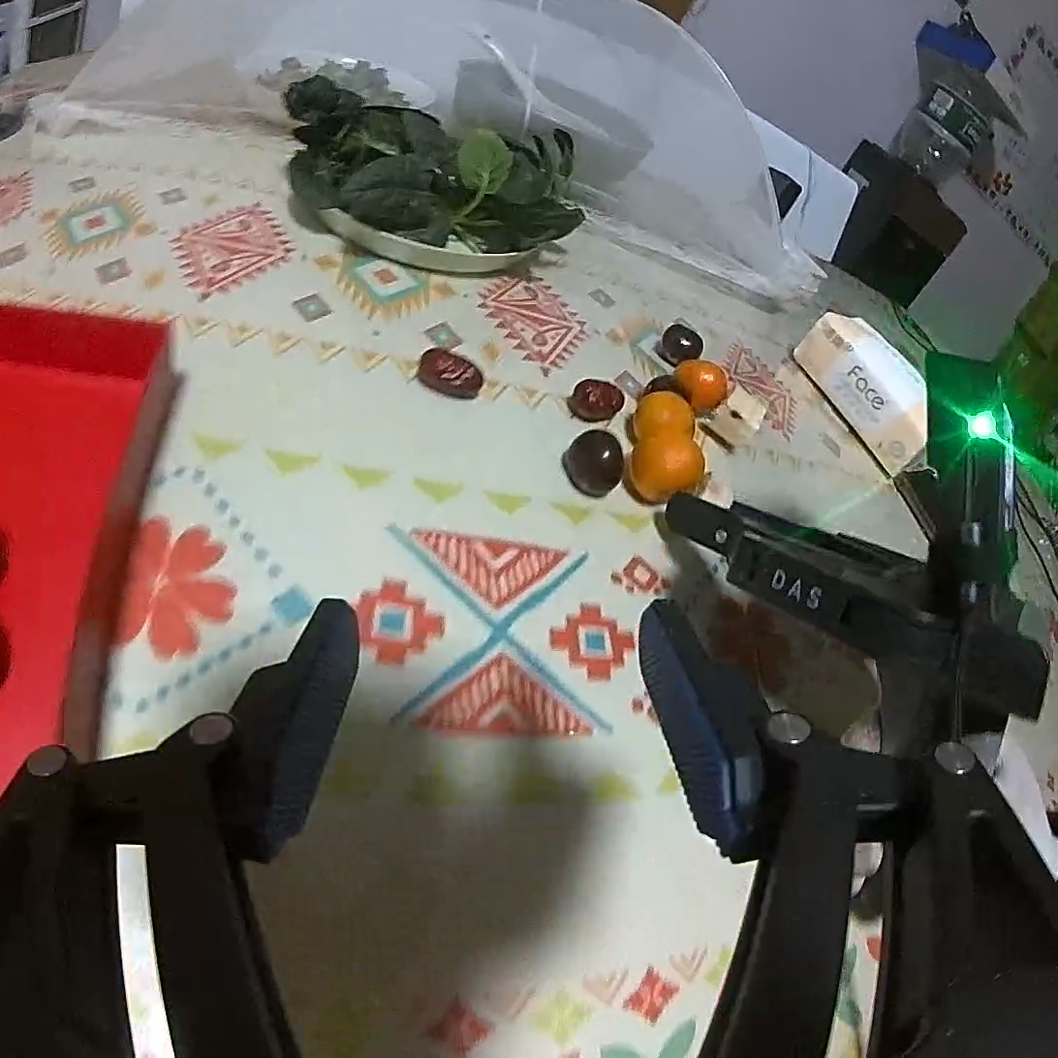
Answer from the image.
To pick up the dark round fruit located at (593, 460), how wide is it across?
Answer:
That'd be about 1.1 inches.
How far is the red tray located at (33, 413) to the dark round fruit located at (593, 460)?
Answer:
approx 9.4 inches
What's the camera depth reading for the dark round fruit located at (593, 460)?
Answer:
10.2 inches, roughly.
